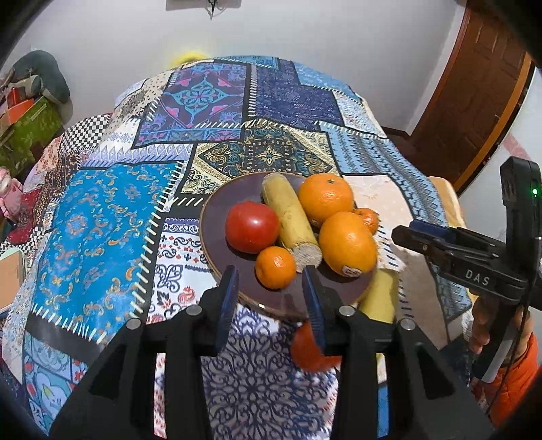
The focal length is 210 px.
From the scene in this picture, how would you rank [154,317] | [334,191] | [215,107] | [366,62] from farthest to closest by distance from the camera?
[366,62], [215,107], [334,191], [154,317]

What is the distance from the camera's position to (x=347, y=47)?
3.285 feet

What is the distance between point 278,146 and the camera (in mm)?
311

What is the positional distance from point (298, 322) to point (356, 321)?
0.352 feet

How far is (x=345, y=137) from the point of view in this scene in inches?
14.99

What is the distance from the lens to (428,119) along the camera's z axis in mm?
1471

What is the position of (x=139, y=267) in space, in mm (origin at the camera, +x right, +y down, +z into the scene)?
(-128, 48, 168)

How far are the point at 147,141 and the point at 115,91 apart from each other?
3.689 ft

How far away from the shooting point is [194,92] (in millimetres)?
359

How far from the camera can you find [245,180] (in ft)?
0.837

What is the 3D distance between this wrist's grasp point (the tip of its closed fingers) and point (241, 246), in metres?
0.052

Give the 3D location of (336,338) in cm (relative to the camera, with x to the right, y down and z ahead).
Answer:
(2.4, 4.5, 6.6)

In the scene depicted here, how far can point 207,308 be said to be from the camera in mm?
80

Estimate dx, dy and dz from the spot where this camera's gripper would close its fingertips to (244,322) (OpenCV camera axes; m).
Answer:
(-0.023, 0.053, 0.029)

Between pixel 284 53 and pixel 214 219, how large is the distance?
51.73 inches

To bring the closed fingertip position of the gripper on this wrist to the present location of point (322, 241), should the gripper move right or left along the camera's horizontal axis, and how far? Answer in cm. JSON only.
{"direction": "right", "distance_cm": 4.6}

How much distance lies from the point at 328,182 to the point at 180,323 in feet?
0.653

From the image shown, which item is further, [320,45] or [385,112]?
[385,112]

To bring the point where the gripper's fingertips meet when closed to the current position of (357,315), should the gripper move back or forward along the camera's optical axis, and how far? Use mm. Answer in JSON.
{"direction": "back", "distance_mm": 58}

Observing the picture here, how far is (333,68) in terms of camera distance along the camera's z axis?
1.151 m

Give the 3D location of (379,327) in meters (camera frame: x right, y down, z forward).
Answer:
(0.042, 0.043, 0.065)

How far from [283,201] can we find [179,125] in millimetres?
257

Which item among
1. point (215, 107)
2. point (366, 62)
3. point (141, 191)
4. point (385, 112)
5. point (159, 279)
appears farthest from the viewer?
point (385, 112)

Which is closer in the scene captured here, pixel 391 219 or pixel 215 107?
pixel 391 219

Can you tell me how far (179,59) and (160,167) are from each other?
3.581ft

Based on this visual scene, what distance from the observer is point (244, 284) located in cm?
16.1
